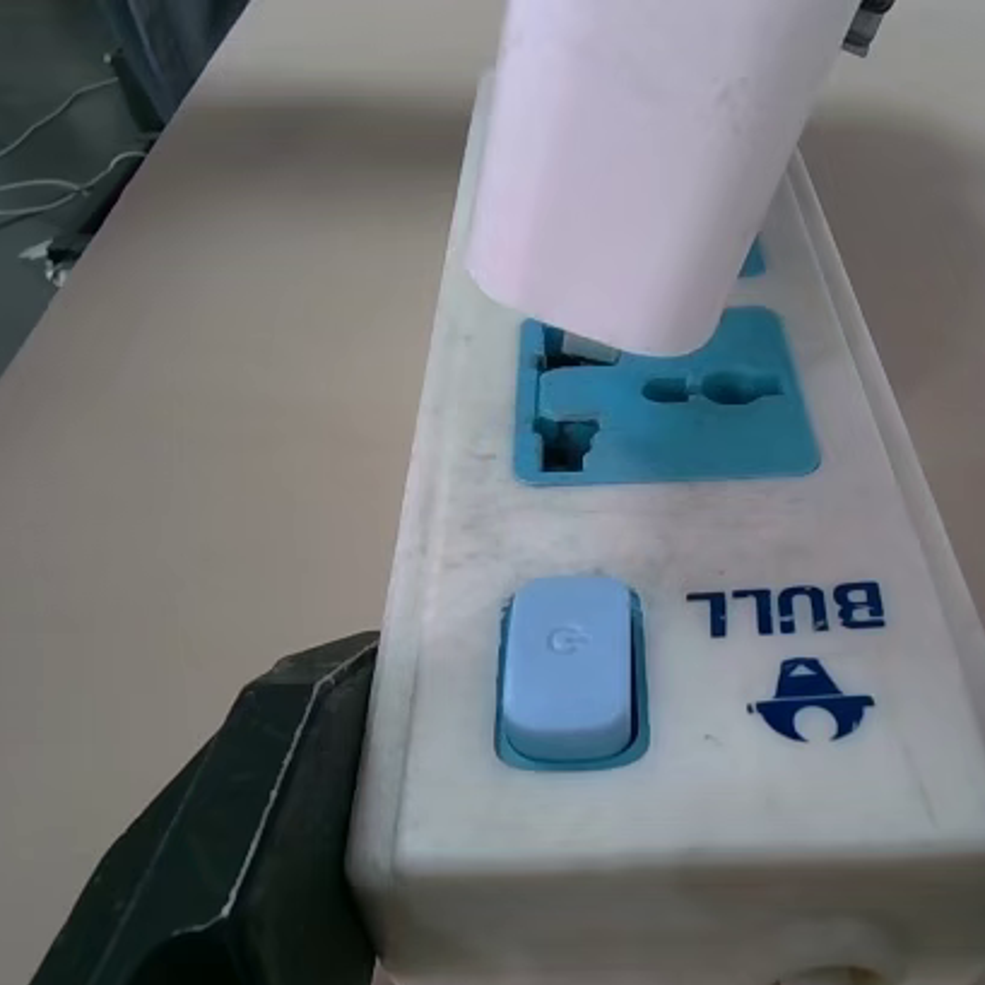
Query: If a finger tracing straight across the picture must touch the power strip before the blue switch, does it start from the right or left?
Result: Right.
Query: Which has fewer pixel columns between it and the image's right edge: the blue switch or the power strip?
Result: The power strip.
